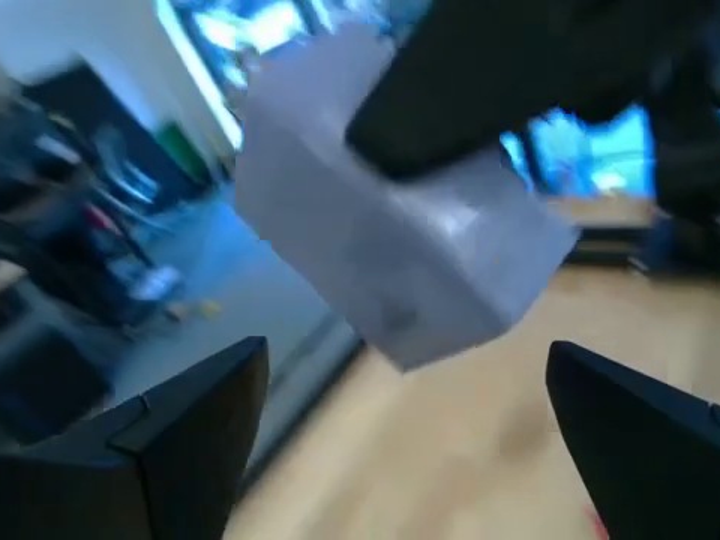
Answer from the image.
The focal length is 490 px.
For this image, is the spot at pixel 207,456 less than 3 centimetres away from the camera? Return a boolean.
False
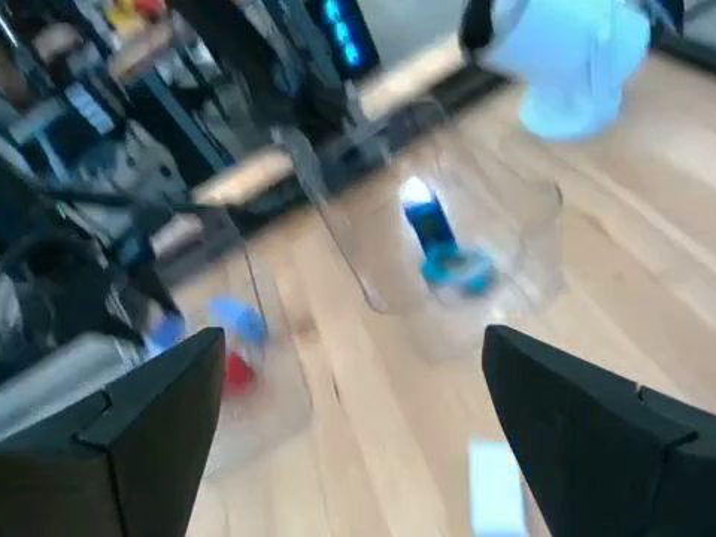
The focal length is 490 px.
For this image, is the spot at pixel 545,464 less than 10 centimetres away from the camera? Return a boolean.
True
